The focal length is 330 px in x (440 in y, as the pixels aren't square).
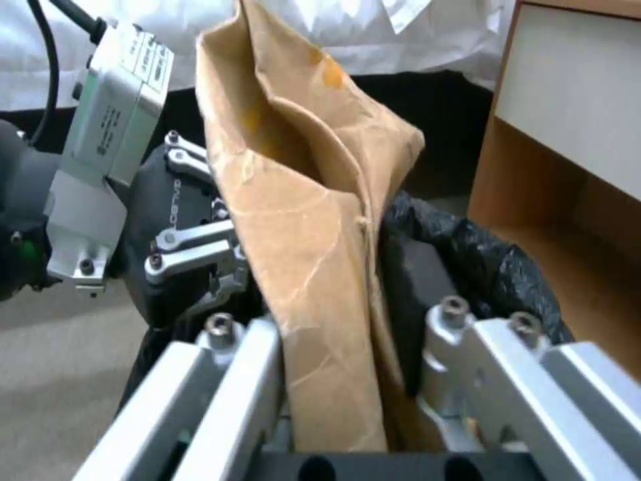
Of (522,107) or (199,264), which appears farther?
(522,107)

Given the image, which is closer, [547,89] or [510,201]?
[547,89]

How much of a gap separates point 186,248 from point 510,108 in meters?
0.627

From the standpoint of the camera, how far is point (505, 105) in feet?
1.978

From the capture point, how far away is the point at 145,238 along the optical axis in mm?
169

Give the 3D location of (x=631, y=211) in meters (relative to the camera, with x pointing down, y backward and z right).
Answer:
(-0.048, -0.685, 0.663)

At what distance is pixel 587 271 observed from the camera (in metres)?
0.649

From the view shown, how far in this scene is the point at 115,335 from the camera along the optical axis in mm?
632

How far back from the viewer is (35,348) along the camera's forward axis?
608 mm

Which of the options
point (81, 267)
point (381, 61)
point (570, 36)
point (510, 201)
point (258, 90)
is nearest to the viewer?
point (258, 90)

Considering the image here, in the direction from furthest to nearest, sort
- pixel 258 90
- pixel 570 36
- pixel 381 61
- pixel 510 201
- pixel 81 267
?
pixel 510 201 > pixel 381 61 > pixel 570 36 > pixel 81 267 > pixel 258 90

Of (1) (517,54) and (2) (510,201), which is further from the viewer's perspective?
(2) (510,201)

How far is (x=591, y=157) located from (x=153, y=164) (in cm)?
55.8

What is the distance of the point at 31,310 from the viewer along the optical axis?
26.46 inches

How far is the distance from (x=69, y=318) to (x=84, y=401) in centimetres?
19.0

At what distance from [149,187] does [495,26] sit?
591mm

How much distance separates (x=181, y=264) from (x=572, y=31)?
58.0 cm

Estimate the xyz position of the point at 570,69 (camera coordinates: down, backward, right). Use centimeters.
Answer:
(-19.0, -47.4, 37.0)

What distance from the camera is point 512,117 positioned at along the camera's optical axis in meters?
0.591

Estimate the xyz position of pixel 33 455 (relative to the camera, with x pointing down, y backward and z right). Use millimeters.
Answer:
(237, -478, -421)

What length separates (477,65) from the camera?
2.174 feet

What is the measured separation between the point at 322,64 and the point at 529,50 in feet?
1.891

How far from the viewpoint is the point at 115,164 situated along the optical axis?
148 millimetres
